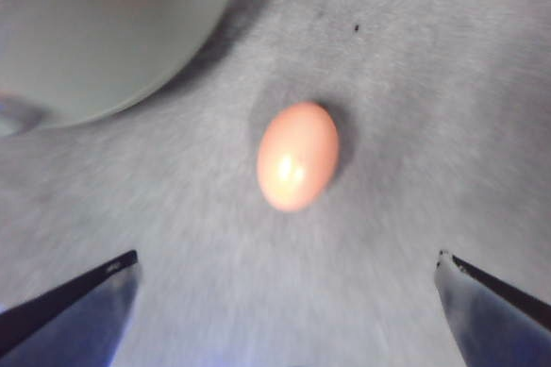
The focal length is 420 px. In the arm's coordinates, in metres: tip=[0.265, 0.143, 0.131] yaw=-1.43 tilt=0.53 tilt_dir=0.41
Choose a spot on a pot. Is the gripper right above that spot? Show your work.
Pot: pixel (93, 30)
Going straight down, the gripper lands at: (320, 251)
Error right in the picture ≈ -0.090 m
Error up in the picture ≈ 0.095 m
Picture right, in the arm's axes = (cos(yaw), sin(yaw)) = (cos(-1.43), sin(-1.43)) = (0.140, -0.990)
Picture up, in the arm's axes = (-sin(yaw), cos(yaw)) = (0.990, 0.140)
Move = error right * picture right + error up * picture up = -0.090 * (0.140, -0.990) + 0.095 * (0.990, 0.140) = (0.081, 0.102) m
Goal = tip + move = (0.265, 0.143) + (0.081, 0.102) = (0.346, 0.245) m
Distance to move = sqrt(0.081^2 + 0.102^2) = 0.130 m
Lined up (within 0.02 m)? 0.130 >= 0.02, so no
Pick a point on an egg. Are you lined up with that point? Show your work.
Egg: pixel (298, 156)
Going straight down, the gripper lands at: (320, 251)
Error right in the picture ≈ -0.009 m
Error up in the picture ≈ 0.050 m
Picture right, in the arm's axes = (cos(yaw), sin(yaw)) = (cos(-1.43), sin(-1.43)) = (0.140, -0.990)
Picture up, in the arm's axes = (-sin(yaw), cos(yaw)) = (0.990, 0.140)
Move = error right * picture right + error up * picture up = -0.009 * (0.140, -0.990) + 0.050 * (0.990, 0.140) = (0.048, 0.016) m
Goal = tip + move = (0.265, 0.143) + (0.048, 0.016) = (0.313, 0.159) m
Distance to move = sqrt(0.048^2 + 0.016^2) = 0.051 m
Lined up (within 0.02 m)? 0.051 >= 0.02, so no
